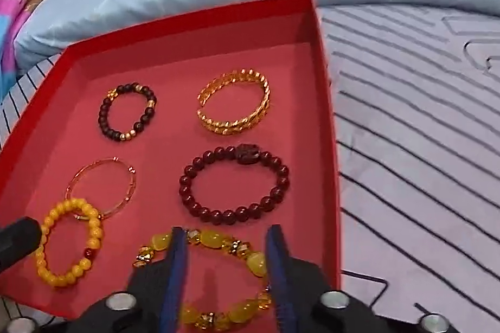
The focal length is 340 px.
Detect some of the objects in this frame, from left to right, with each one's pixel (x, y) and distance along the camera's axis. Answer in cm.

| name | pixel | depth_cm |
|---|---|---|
| yellow bead bracelet | [67, 206] | 22.2 |
| black bead bracelet | [145, 120] | 25.9 |
| gold bracelet | [227, 128] | 22.5 |
| gold bracelet | [239, 314] | 15.0 |

